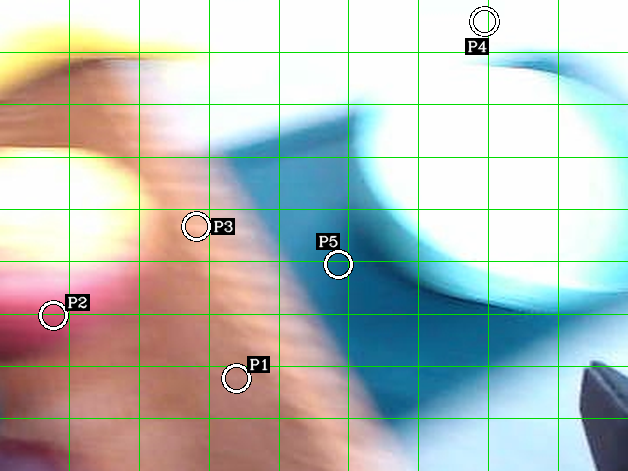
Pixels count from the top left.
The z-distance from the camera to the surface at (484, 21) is 51.1 centimetres.
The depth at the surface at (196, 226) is 29.1 centimetres.
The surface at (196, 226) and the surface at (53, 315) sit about 6.0 centimetres from each other.
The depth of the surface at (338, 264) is 37.1 centimetres.
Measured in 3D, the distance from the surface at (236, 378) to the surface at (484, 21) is 32.9 centimetres.
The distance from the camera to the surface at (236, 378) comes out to 27.7 centimetres.
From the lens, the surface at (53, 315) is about 26.0 centimetres away.
